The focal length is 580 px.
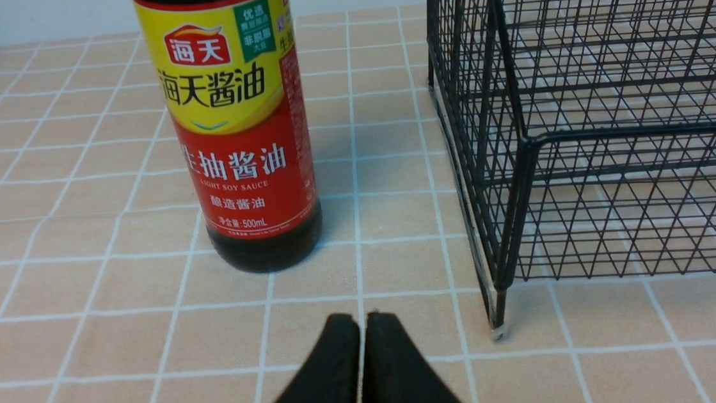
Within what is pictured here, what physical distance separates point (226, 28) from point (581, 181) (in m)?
0.233

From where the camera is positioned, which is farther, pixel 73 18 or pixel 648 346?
pixel 73 18

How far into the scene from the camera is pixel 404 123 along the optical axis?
16.49 inches

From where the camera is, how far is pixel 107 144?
423 mm

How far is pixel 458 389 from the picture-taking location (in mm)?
256

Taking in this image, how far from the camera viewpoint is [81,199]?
14.81 inches

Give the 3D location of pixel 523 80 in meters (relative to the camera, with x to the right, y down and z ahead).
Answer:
(0.127, -0.093, 0.446)

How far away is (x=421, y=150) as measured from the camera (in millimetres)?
392

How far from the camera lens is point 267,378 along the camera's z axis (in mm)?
266

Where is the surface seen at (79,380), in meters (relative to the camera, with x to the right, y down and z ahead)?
(-0.132, 0.085, 0.272)

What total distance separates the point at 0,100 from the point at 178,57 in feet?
1.114

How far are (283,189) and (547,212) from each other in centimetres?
15.5

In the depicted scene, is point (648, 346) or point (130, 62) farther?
point (130, 62)

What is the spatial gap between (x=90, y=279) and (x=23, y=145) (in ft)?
0.559

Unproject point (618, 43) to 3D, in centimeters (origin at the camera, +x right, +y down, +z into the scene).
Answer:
(20.4, -12.4, 46.1)

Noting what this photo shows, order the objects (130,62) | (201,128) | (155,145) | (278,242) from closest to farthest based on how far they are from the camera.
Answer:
(201,128), (278,242), (155,145), (130,62)

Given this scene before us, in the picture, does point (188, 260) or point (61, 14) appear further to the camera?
point (61, 14)

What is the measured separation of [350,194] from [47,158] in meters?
0.225

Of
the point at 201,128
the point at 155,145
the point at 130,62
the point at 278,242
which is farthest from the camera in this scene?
the point at 130,62

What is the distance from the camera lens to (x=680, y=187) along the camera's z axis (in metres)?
0.346

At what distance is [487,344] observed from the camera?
0.273 metres

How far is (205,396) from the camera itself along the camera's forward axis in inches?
10.28

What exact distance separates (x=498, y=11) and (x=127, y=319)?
230mm
